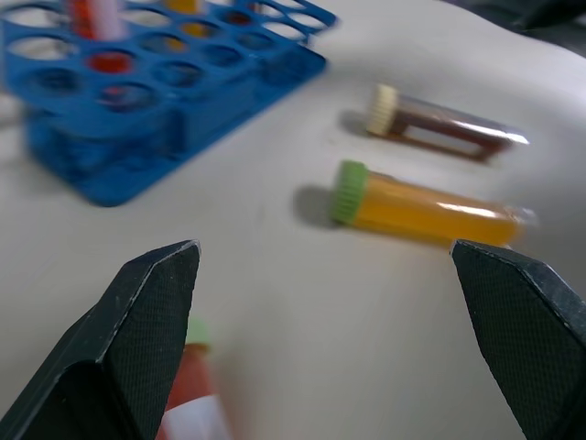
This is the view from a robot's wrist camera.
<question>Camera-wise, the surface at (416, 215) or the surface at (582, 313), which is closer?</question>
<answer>The surface at (582, 313).</answer>
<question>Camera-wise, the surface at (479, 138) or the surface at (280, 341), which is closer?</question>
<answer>The surface at (280, 341).</answer>
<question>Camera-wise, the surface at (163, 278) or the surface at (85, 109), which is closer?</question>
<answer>The surface at (163, 278).</answer>
